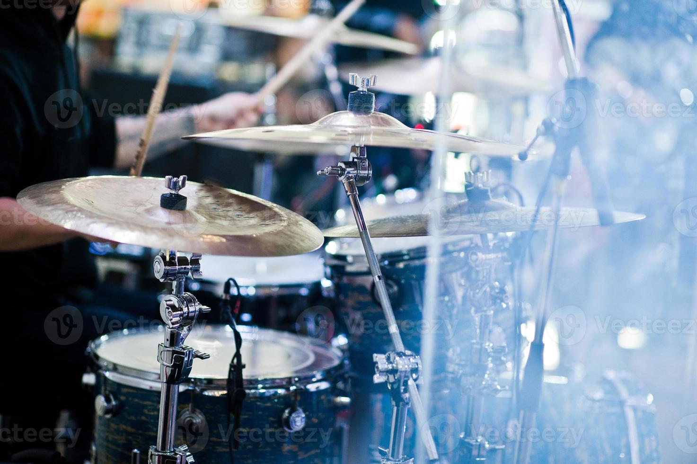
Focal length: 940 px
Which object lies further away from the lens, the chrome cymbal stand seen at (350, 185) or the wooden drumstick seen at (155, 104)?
wooden drumstick
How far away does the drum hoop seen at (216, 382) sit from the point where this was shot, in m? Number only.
1.30
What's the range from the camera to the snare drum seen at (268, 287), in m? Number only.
1.76
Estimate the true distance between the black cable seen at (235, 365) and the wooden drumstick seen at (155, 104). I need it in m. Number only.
0.46
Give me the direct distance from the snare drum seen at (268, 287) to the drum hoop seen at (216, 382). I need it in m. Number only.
0.48
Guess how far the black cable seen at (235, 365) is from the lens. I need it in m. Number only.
1.30
